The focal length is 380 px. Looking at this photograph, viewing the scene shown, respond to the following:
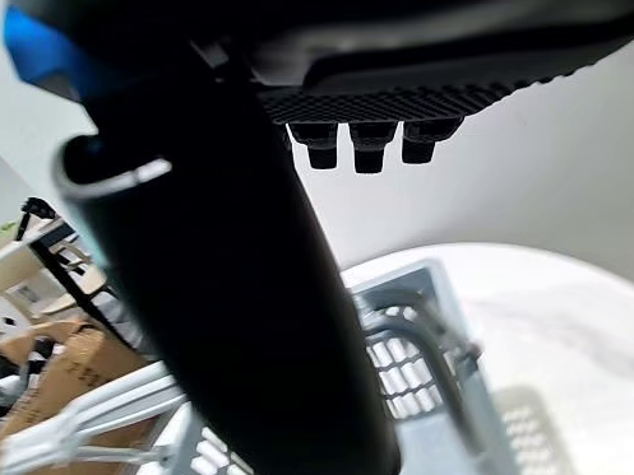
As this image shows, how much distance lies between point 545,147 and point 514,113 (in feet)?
0.24

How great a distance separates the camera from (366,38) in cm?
5.1

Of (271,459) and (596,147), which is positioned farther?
(596,147)

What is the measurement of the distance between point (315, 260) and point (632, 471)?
1.335 feet

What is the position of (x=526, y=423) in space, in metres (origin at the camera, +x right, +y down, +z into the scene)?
(0.217, 0.193, 0.384)

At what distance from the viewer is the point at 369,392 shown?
71 millimetres

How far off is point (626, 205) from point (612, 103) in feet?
0.59

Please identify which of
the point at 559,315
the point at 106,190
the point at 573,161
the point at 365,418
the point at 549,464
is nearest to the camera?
the point at 106,190

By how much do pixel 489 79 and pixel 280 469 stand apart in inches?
2.97

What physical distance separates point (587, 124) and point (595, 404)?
40.4 centimetres

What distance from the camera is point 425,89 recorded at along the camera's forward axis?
6.6 centimetres

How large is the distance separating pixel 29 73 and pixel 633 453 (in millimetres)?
455

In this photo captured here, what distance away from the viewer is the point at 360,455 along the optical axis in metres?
0.07

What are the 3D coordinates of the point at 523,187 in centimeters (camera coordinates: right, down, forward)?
(33.9, -8.2, 61.1)

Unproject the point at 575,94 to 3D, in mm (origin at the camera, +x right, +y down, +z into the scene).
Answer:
(373, -206, 532)

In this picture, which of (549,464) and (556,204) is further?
(556,204)

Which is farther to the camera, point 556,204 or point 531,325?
point 556,204

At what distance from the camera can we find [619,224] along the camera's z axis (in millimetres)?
620

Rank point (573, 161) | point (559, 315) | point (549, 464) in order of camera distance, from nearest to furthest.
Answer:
point (549, 464)
point (559, 315)
point (573, 161)

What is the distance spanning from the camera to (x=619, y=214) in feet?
2.01

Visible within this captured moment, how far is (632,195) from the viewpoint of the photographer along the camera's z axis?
0.59 meters

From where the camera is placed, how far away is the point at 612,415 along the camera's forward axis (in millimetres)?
344

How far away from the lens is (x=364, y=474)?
0.07 metres
